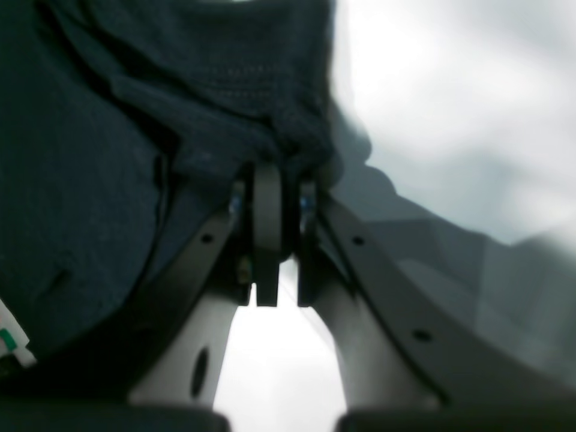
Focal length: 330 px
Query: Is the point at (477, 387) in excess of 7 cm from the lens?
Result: No
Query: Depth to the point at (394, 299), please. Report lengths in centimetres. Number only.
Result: 6.6
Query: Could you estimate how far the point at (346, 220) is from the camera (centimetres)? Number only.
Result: 9.3
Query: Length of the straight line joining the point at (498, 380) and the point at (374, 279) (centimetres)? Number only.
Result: 2.8
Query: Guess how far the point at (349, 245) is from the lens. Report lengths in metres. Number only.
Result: 0.082
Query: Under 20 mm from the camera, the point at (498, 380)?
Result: No
